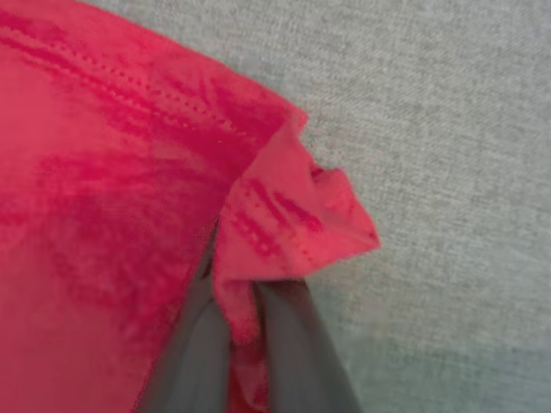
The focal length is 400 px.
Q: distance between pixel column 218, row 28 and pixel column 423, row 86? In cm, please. About 4.6 cm.
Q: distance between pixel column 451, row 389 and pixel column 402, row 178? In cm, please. About 4.9 cm.
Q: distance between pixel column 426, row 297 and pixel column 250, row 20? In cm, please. About 7.1 cm.
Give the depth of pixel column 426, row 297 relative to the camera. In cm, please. About 9.1 cm.
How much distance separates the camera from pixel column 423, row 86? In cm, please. About 8.8 cm.
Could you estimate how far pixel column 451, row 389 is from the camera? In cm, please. About 9.6 cm.
